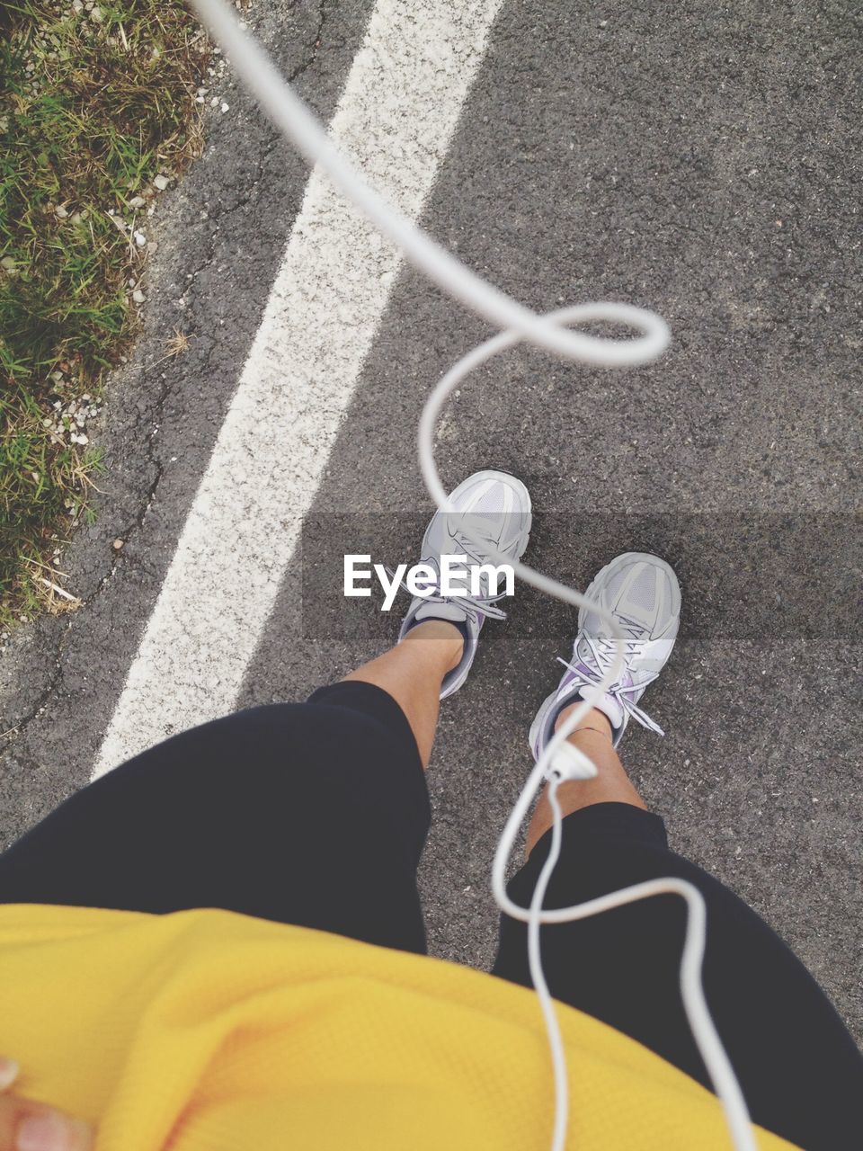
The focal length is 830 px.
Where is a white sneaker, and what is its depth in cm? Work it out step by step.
Position in the image: (447, 538)
Edge pixels: (442, 699), (497, 473)
Size in pixels = √((497 − 442)² + (699 − 473)²) = 233 px
Physical size ≈ 24.0 cm
Depth = focal length × physical size / size in pixels = 830 × 24.0 / 233 = 85.5 cm
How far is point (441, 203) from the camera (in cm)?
83.0
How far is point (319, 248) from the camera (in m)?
0.839
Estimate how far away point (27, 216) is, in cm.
85.0
